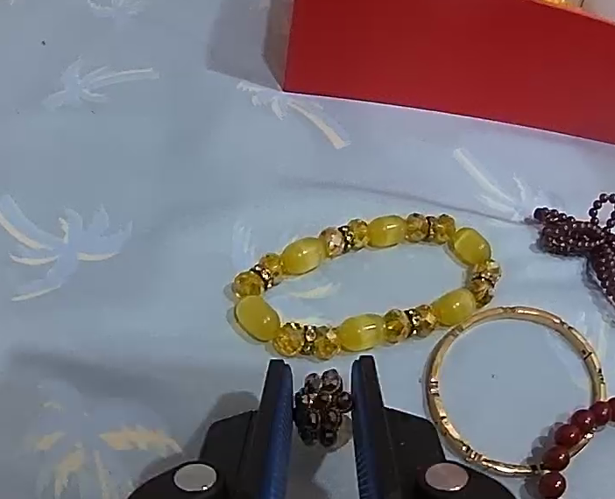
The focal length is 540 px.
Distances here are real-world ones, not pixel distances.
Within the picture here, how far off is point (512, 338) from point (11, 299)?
0.516 feet

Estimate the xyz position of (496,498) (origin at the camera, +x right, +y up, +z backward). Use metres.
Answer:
(0.028, -0.038, -0.072)

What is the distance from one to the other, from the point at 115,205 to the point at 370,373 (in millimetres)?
110

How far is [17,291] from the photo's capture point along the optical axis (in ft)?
0.49

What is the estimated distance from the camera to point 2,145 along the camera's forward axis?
0.614 ft

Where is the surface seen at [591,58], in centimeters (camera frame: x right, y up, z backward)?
(12.6, 8.5, -20.5)

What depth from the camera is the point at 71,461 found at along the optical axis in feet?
0.40

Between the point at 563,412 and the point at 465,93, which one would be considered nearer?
the point at 563,412

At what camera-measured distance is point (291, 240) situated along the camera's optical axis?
17.6 cm

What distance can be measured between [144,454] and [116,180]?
99 millimetres

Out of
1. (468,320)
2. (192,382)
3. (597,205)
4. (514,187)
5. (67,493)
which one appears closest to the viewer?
(67,493)

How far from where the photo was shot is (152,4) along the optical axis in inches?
10.67

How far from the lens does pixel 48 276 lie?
15.5 centimetres

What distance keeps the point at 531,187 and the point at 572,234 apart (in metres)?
0.03

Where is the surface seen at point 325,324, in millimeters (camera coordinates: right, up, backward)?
(5, -22, -158)

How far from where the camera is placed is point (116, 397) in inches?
5.30

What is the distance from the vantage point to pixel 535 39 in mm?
201

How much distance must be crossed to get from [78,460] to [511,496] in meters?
0.10

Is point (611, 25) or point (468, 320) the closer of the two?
point (468, 320)

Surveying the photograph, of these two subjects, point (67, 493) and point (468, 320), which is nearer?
point (67, 493)

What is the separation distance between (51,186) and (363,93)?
5.36 inches

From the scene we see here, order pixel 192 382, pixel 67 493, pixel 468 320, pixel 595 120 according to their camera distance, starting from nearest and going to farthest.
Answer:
pixel 67 493
pixel 192 382
pixel 468 320
pixel 595 120

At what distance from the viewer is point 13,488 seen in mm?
113
